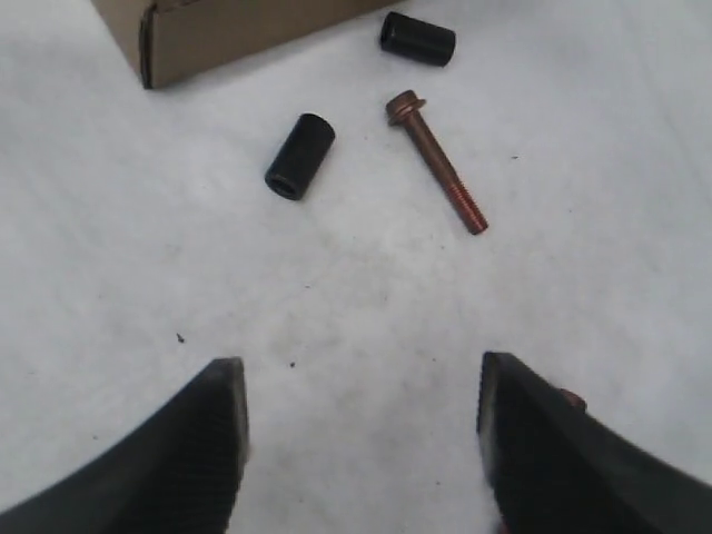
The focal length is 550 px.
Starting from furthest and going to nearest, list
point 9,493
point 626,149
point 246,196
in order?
point 626,149 → point 246,196 → point 9,493

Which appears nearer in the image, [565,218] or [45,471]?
[45,471]

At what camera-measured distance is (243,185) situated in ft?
0.732

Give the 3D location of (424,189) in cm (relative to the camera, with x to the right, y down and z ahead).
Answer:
(3.1, -2.5, 25.1)

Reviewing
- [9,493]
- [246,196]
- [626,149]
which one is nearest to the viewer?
[9,493]

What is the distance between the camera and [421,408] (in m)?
0.228

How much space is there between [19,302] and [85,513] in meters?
0.148

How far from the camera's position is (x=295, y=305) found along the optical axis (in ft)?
0.722

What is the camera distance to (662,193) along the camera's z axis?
0.991 ft

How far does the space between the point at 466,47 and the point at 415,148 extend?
6.7 centimetres

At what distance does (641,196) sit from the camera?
0.296m

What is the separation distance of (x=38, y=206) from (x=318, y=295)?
0.350 feet

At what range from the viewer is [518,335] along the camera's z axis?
9.91 inches

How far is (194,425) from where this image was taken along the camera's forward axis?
0.293 ft

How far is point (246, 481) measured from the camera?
0.658 feet

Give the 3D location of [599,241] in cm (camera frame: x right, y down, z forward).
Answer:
(12.2, -0.1, 27.9)

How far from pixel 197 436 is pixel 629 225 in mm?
263

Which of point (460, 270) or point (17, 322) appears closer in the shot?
point (17, 322)

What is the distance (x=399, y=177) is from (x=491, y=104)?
68 mm

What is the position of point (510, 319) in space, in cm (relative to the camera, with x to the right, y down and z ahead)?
(7.0, 3.5, 25.2)

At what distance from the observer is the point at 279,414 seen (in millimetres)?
209

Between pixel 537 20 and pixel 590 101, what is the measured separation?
5.2 centimetres
